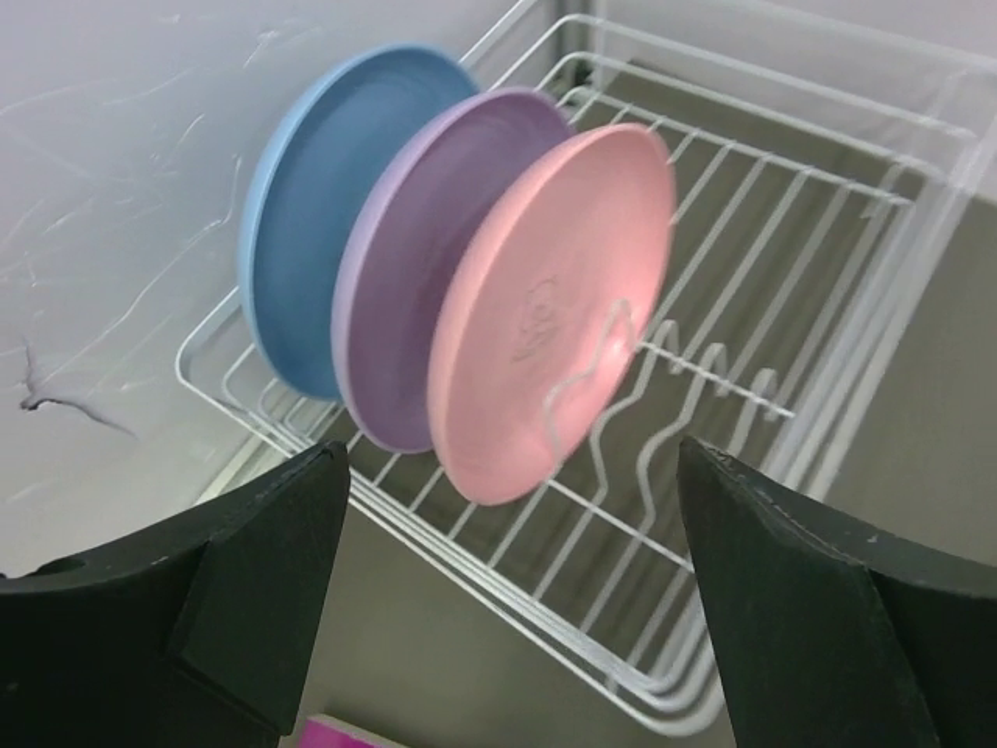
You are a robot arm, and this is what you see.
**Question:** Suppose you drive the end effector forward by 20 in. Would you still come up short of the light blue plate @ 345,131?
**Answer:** No.

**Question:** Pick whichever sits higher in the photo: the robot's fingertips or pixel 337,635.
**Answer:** The robot's fingertips are higher in the photo.

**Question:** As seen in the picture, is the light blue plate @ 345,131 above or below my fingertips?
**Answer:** In the picture, the light blue plate @ 345,131 is above the fingertips.

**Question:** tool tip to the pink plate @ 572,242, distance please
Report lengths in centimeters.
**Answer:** Roughly 18.2 cm.

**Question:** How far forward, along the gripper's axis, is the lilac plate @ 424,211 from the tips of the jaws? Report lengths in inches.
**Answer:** That'd be 6.5 in.

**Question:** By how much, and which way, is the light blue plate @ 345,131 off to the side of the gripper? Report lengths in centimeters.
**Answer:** Around 8.4 cm to the left.

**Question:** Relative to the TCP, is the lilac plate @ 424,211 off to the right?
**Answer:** No.

